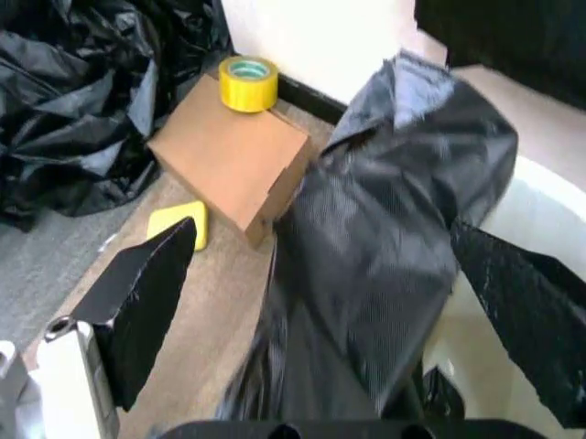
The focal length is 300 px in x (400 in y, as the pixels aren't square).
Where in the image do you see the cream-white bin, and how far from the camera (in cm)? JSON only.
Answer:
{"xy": [549, 209], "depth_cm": 20.4}

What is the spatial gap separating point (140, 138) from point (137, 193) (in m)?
0.088

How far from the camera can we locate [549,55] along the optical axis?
269mm

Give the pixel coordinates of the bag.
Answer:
(385, 247)

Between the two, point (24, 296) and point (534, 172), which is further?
point (24, 296)

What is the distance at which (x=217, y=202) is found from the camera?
52.3cm

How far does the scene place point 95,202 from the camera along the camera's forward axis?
0.627 metres

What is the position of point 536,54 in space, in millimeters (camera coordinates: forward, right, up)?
(277, 235, 119)

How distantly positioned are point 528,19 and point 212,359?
1.618ft

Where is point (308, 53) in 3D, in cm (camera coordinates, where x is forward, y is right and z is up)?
(55.2, 3.6, 23.7)

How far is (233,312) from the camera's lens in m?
0.490

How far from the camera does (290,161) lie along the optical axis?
53.1 centimetres

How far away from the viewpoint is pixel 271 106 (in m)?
0.608

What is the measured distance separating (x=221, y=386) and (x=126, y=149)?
41.1 centimetres

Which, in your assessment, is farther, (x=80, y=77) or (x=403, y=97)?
(x=80, y=77)

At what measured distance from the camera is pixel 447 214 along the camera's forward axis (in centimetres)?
19.8

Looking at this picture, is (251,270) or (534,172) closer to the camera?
(534,172)

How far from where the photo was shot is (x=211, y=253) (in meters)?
0.541

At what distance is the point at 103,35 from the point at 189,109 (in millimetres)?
178
